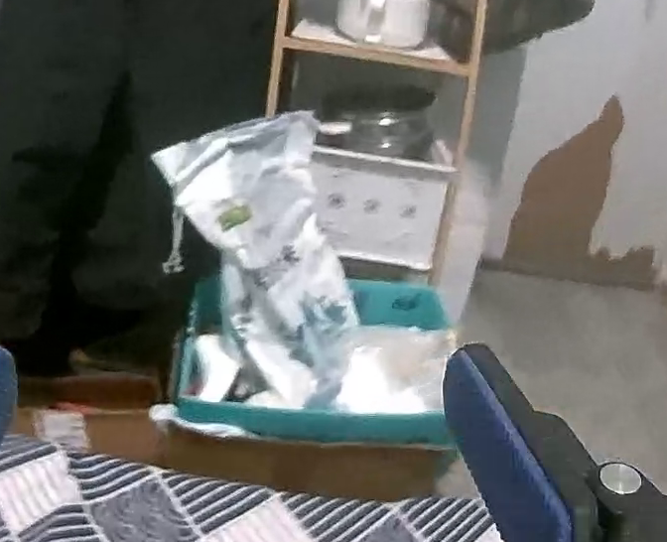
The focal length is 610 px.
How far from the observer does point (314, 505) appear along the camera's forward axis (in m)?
0.507

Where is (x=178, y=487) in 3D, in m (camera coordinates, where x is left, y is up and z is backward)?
(0.128, -0.192, -0.500)

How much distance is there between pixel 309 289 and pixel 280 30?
36.5cm

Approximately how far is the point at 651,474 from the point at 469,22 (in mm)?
985

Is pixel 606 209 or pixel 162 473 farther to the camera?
pixel 606 209

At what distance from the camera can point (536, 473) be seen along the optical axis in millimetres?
85

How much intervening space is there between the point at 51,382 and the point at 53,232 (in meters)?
0.324

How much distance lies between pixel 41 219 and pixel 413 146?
1.928ft

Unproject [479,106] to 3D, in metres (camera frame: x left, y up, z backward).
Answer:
(-0.296, 0.315, -1.161)

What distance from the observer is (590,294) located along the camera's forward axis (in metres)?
1.805

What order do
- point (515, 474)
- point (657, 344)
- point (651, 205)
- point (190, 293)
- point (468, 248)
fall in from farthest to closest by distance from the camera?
point (651, 205), point (657, 344), point (468, 248), point (190, 293), point (515, 474)

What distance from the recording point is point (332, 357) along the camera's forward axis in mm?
733

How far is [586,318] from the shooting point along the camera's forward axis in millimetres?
1674

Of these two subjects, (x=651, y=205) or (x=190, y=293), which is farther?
(x=651, y=205)

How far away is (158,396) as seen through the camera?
91.6 cm

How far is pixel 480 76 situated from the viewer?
1.135 metres

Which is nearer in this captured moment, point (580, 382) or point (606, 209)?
point (580, 382)

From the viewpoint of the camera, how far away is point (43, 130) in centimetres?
61.7

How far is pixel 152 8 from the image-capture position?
65.9cm

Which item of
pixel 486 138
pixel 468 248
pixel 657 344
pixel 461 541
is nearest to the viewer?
pixel 461 541

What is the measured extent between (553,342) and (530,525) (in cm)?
156.8

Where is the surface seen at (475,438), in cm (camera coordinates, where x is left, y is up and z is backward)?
(-2.6, -3.0, -10.6)

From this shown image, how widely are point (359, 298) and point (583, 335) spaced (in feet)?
3.164
